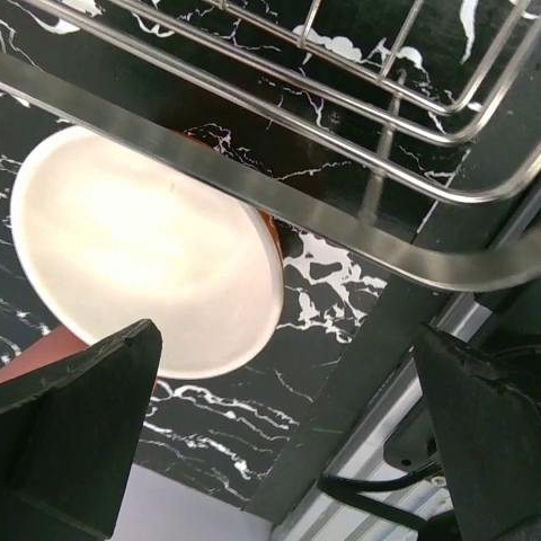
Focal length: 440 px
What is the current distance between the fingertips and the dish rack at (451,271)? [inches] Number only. 2.8
